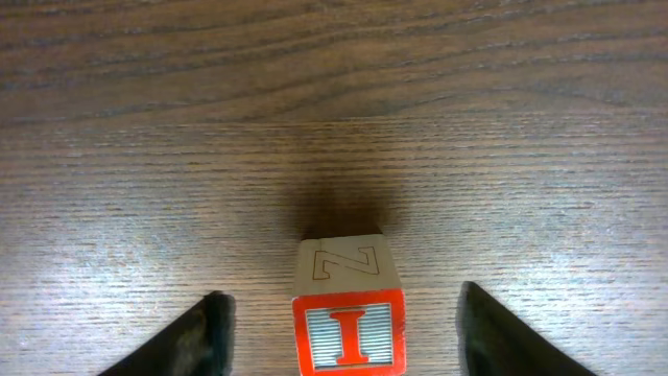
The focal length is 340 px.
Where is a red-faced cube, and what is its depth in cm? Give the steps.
Pixel: (349, 306)
Opposite edges: (293, 307), (404, 304)
Span in the image = sqrt((404 - 293)**2 + (307 - 304)**2) = 111 px
True span ~ 2.9 cm
Distance from the camera = focal length * true span / span in the image = 340 * 2.9 / 111 = 8.9 cm
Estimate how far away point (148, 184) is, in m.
0.109
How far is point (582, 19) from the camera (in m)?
0.094
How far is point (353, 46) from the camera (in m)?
0.096
